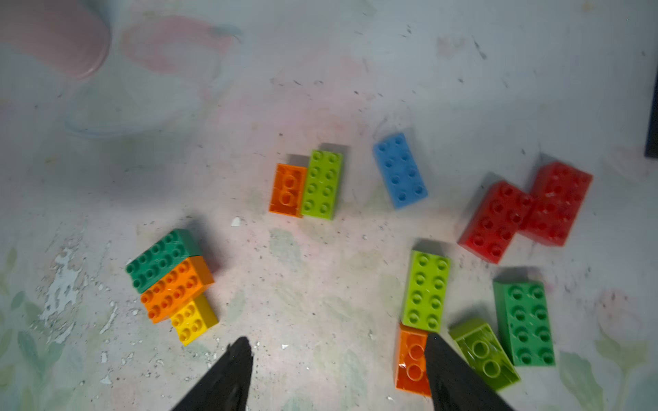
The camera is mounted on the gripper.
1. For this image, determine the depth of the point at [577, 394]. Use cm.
Estimated at 20.0 cm.
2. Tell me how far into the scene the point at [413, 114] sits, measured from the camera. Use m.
Somewhere near 0.249 m.
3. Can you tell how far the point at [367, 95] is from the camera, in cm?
Roughly 26.1 cm.
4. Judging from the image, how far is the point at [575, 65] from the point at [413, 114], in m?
I'd say 0.158 m.
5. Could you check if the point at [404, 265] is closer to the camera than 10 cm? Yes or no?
No
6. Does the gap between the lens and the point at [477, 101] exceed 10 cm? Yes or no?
Yes
